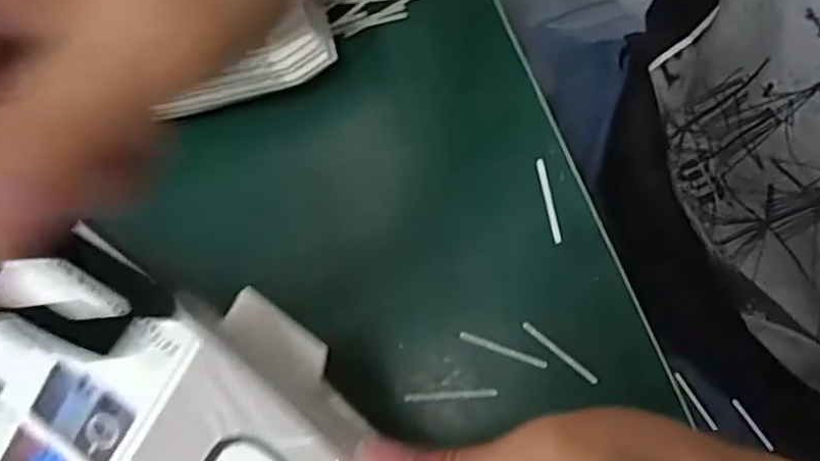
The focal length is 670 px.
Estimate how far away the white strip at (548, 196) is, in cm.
33.9
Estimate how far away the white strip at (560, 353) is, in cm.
32.4
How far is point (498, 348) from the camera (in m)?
0.322
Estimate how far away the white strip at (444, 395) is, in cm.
31.9
